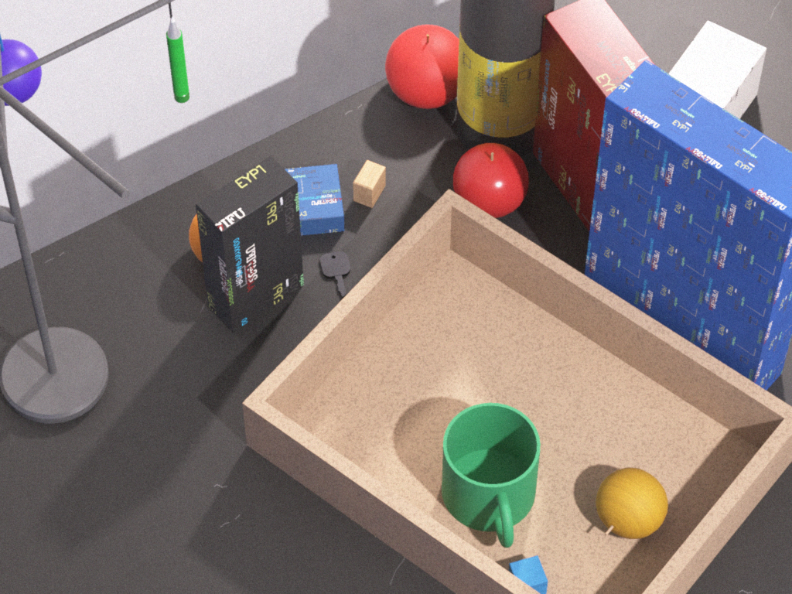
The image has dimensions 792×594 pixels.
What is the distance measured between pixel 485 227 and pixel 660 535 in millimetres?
331

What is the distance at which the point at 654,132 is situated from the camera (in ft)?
6.41

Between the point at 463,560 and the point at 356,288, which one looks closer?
the point at 463,560

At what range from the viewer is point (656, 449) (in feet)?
6.99

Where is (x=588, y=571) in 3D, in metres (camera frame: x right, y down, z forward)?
(0.170, 0.243, 2.063)

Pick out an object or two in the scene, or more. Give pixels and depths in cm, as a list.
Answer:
- mug (490, 468): 211.6 cm
- box (695, 222): 200.2 cm

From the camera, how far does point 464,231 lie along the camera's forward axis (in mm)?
2212

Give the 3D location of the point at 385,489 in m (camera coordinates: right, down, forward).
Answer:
(-0.009, 0.167, 2.027)

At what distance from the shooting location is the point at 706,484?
2112 millimetres

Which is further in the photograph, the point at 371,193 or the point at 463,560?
the point at 371,193

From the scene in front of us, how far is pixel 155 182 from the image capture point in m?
2.59

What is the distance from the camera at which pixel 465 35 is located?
2.19 meters

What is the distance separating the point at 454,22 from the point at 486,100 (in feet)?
1.52

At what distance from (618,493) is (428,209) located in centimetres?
39.1

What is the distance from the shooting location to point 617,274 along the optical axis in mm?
2150

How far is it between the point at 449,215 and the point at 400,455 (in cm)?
23.8

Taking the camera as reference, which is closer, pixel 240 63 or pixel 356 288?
pixel 356 288

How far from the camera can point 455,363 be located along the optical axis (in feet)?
7.16
